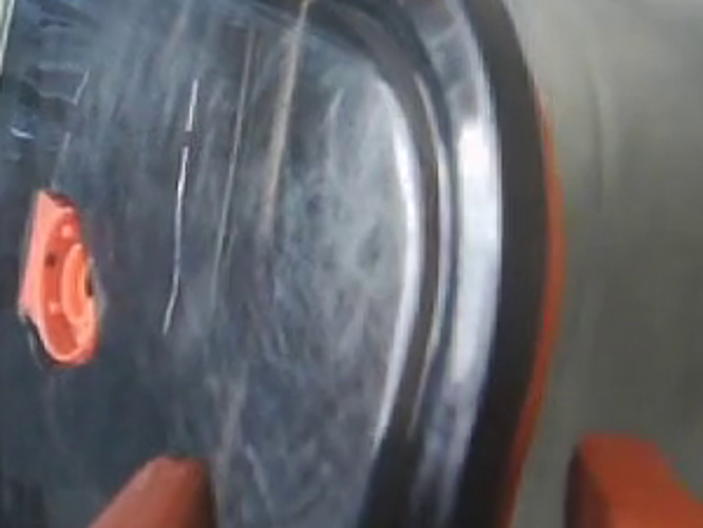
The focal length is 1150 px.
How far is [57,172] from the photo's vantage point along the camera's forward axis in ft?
0.736

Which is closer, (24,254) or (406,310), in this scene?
(406,310)

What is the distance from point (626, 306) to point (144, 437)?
0.079m

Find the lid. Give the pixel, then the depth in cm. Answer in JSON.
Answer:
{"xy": [249, 228], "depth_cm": 15.5}

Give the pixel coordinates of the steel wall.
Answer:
[671,252]

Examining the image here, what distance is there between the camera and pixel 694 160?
0.491ft

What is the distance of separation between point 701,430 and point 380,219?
0.065 metres

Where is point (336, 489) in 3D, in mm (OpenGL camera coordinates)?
(-2, -25, -130)

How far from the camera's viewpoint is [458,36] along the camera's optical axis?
123 millimetres

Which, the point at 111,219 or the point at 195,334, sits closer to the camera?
the point at 195,334

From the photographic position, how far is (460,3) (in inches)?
4.87

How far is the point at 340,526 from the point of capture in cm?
12.9

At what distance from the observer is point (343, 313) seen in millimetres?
132

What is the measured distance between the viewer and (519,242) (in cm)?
11.5

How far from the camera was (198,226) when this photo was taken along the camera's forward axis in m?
0.169

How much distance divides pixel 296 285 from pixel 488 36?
40 mm

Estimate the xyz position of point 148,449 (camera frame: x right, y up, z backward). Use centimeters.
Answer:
(-3.1, -2.8, -17.8)

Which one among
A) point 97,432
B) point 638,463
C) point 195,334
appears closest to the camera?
point 638,463
